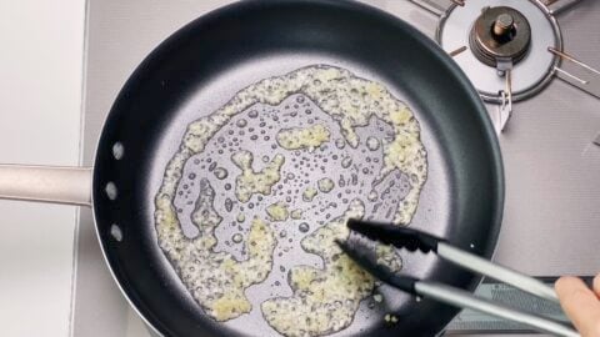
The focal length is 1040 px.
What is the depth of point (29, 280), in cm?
78.5
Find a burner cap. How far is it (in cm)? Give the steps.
Pixel: (500, 35)
Edges: (471, 48), (528, 24)
Span in the image = sqrt((528 - 471)^2 + (48 - 24)^2) = 62 px
True span: about 4.8 cm
Depth = focal length * true span / span in the image = 1040 * 4.8 / 62 = 80.5 cm
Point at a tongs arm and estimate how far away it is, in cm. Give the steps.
Pixel: (450, 255)
Edges: (350, 220), (558, 297)
Span in the image = sqrt((558 - 350)^2 + (297 - 220)^2) = 222 px
True span: about 14.9 cm
Depth = focal length * true span / span in the image = 1040 * 14.9 / 222 = 69.8 cm
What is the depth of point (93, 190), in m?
0.75
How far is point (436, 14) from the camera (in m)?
0.85
